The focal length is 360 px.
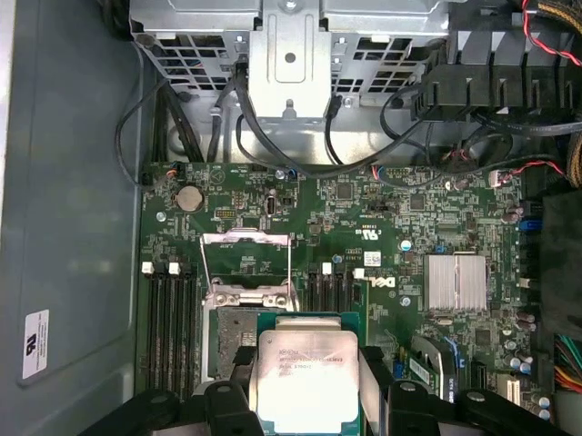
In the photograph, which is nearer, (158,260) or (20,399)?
(20,399)

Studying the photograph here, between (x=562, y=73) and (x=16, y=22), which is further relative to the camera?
(x=562, y=73)

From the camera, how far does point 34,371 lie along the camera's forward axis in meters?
0.17

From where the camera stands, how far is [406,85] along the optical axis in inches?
11.18

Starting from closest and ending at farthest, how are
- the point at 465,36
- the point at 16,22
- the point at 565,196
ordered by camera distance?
the point at 16,22, the point at 465,36, the point at 565,196

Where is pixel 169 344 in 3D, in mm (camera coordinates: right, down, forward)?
(-93, 96, 281)

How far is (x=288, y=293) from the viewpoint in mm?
272

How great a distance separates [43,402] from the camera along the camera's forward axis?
18.1 cm

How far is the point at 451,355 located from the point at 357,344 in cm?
9.5

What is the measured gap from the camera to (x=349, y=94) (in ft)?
0.99

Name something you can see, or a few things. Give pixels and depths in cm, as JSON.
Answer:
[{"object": "finned heat sink", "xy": [455, 282], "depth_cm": 27.4}, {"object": "cpu cover", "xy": [246, 237], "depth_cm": 28.2}, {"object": "metal drive cage", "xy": [291, 54], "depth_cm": 21.2}]

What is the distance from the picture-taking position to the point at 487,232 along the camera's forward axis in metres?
0.28

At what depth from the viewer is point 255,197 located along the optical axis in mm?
289

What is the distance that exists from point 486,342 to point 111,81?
33.5cm

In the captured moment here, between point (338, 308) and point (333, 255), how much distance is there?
0.134 feet

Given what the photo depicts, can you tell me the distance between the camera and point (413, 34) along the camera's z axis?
0.22m

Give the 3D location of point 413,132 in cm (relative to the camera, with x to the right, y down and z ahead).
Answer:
(9.4, -6.8, 27.1)

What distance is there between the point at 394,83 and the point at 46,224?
0.25 m
